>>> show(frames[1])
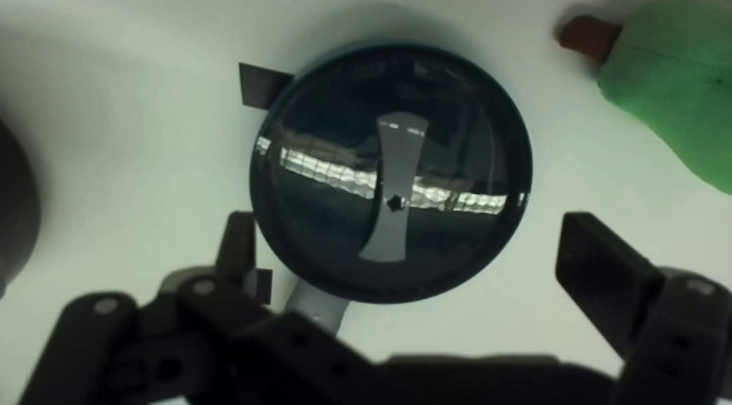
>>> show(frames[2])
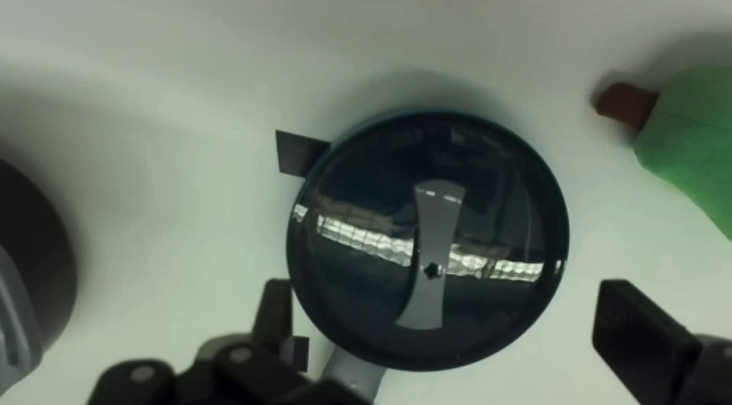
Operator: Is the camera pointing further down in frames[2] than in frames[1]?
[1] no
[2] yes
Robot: 1
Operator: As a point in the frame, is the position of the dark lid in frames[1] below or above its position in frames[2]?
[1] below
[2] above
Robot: 2
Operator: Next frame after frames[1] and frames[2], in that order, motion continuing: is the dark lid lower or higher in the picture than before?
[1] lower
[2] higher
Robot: 1
